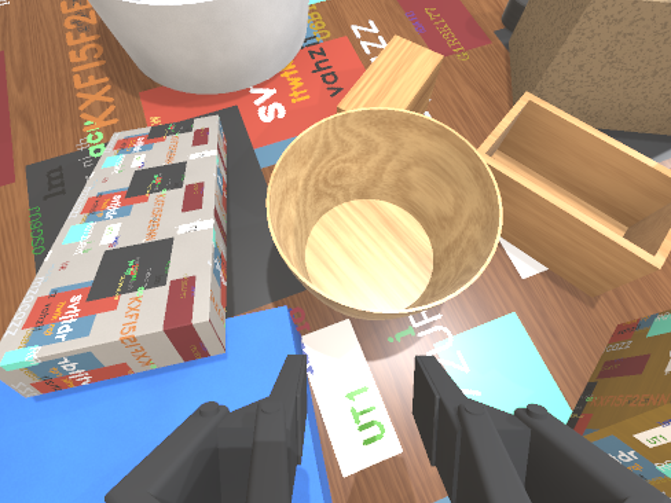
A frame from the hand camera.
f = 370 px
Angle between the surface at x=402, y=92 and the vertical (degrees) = 90
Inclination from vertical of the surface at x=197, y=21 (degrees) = 6
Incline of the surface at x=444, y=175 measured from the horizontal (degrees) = 80
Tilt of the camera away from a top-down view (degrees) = 23
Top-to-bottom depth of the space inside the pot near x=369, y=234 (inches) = 3
